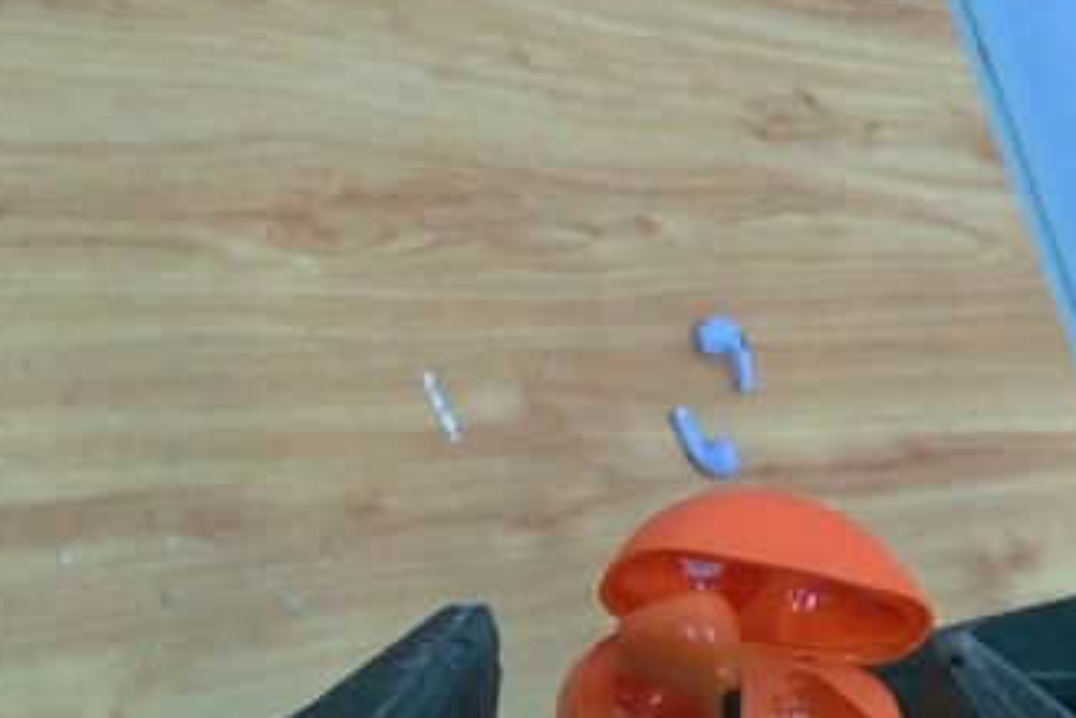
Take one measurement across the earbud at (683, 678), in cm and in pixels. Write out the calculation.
Actual size ≈ 1.4 cm
Edges: (633, 678), (738, 678)
Apparent size = 738 - 633 = 105 px
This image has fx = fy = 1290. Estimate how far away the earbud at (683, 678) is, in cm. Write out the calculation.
Depth = focal length * actual size / apparent size = 1290 * 1.4 / 105 = 17.2 cm
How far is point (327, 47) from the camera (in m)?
0.468
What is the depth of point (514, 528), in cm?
44.7
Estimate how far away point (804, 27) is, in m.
0.639
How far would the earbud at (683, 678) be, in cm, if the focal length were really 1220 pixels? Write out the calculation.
Depth = focal length * actual size / apparent size = 1220 * 1.4 / 105 = 16.3 cm
